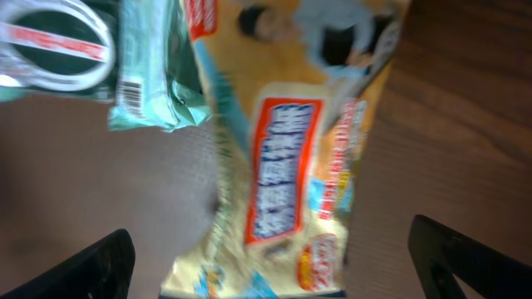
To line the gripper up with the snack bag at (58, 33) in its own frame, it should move 12 cm left and 7 cm up.
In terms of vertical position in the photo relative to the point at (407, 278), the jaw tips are further up.
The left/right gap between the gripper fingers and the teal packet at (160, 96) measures 6 cm left.
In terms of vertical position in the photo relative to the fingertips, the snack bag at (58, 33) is further up.
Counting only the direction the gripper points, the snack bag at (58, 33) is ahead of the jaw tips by 9 cm.
